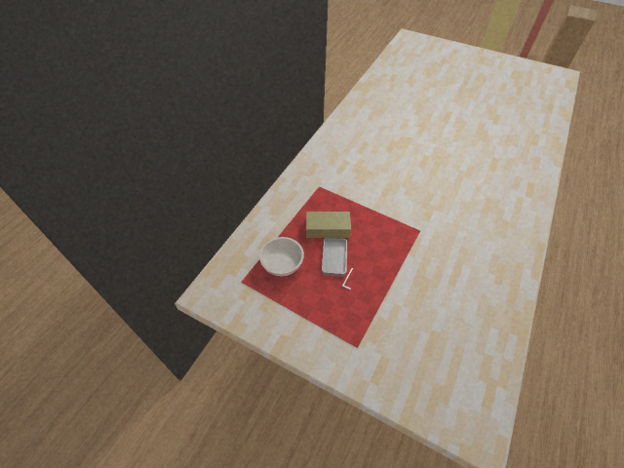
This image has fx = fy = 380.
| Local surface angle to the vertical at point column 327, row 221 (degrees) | 90 |
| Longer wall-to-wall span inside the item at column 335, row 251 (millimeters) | 78 |
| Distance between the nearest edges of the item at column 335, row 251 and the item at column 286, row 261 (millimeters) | 38 |
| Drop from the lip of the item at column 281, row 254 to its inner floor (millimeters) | 21 |
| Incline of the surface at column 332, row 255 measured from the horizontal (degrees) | 0 |
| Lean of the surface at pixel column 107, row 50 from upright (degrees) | 0 |
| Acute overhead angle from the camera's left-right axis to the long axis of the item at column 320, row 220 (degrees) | 0 |
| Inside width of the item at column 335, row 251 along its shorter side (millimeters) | 43 |
